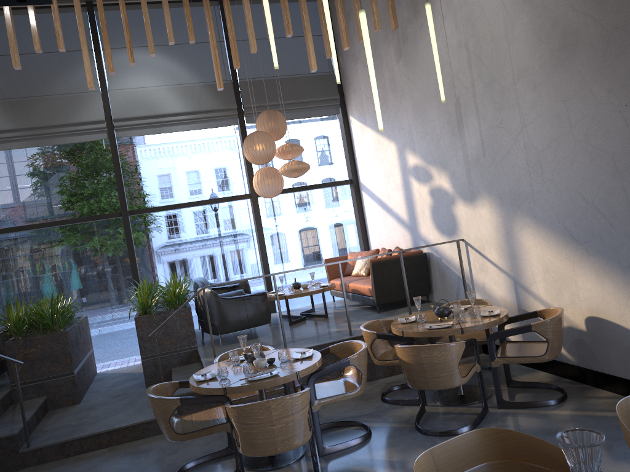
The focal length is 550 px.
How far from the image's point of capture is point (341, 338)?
6.08 meters

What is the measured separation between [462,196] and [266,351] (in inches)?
119

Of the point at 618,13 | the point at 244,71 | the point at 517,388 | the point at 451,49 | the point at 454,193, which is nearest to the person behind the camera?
the point at 618,13

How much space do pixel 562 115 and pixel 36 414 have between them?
241 inches

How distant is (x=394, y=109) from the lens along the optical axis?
7.78 m

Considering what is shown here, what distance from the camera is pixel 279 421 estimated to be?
3.51 meters

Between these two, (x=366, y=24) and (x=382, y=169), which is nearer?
(x=366, y=24)

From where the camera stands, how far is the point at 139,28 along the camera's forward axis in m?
8.73

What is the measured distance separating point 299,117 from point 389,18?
2.84m

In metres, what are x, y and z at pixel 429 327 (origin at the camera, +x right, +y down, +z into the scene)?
(1.01, 0.82, 4.85)

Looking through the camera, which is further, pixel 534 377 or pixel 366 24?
pixel 534 377

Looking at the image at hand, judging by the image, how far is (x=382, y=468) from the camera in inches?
155

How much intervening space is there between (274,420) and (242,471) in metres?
0.80

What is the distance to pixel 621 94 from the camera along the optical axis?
4.11m

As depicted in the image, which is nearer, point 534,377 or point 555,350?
point 555,350

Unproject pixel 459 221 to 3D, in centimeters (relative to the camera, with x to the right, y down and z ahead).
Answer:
(175, -17, 659)

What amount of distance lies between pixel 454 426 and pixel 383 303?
2.90 m

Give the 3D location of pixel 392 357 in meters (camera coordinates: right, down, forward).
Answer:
(0.76, 1.20, 5.37)

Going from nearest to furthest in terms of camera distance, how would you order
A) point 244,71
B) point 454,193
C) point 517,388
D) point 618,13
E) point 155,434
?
point 618,13, point 517,388, point 155,434, point 454,193, point 244,71

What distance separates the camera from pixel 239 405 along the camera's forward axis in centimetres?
351

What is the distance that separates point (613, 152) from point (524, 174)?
110cm

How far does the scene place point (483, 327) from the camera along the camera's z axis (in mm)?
4695

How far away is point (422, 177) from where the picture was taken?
7.30 meters
